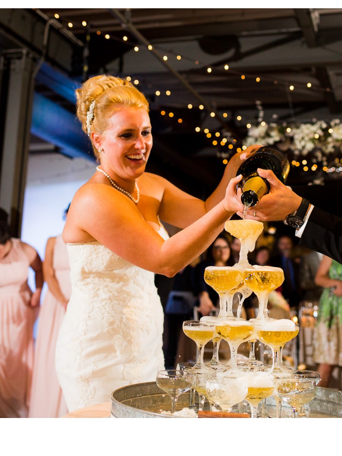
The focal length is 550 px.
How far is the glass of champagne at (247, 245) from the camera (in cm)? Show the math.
Opposite edges: (243, 219), (243, 269)
Real size: about 14.3 cm
Apparent size = 269 - 219 = 50 px
Depth = focal length * real size / apparent size = 550 * 14.3 / 50 = 157.3 cm
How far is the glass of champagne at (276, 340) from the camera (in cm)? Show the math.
Opposite edges: (277, 319), (277, 376)
Real size: about 14.9 cm
Apparent size = 376 - 319 = 57 px
Depth = focal length * real size / apparent size = 550 * 14.9 / 57 = 143.8 cm
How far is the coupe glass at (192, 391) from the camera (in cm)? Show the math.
Opposite edges: (186, 362), (189, 408)
Real size: about 13.6 cm
Apparent size = sqrt((189 - 186)^2 + (408 - 362)^2) = 46 px
Depth = focal length * real size / apparent size = 550 * 13.6 / 46 = 162.6 cm
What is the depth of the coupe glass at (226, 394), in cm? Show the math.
Opposite edges: (206, 392), (247, 392)
Real size: about 10.2 cm
Apparent size = 247 - 206 = 41 px
Depth = focal length * real size / apparent size = 550 * 10.2 / 41 = 136.8 cm
